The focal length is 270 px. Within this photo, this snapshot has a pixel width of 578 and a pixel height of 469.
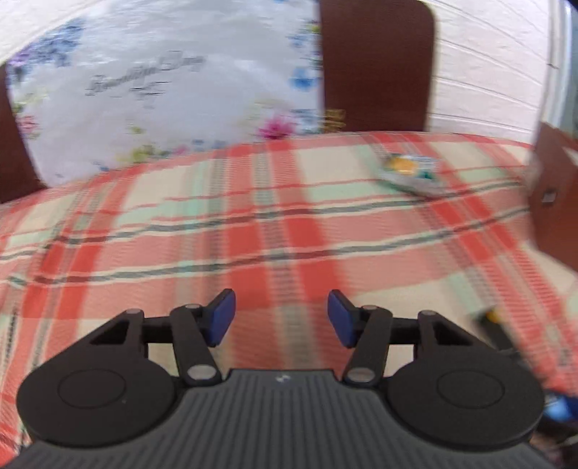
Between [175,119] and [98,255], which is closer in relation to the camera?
[98,255]

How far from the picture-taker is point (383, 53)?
0.309 metres

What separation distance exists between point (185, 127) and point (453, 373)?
0.379 m

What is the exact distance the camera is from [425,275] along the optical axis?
179 millimetres

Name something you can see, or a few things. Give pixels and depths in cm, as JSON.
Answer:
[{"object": "packet", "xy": [410, 170], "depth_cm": 24.5}]

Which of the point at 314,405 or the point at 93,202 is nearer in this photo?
the point at 314,405

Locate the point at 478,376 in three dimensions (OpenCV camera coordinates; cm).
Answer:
(5.2, 3.8, 4.9)

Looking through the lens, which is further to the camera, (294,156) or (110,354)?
(294,156)

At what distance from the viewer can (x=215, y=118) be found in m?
0.336

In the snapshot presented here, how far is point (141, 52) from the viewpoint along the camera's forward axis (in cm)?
25.1

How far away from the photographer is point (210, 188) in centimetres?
26.4

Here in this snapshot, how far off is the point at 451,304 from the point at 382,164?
19.1cm

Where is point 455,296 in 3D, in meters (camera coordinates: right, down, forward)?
(0.127, 0.047, 0.163)

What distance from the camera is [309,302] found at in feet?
0.548

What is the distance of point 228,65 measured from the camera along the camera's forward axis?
293 mm

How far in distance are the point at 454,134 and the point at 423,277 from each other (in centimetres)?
35.1

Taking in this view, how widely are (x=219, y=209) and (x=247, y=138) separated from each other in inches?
6.65

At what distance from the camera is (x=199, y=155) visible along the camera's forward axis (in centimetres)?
32.6
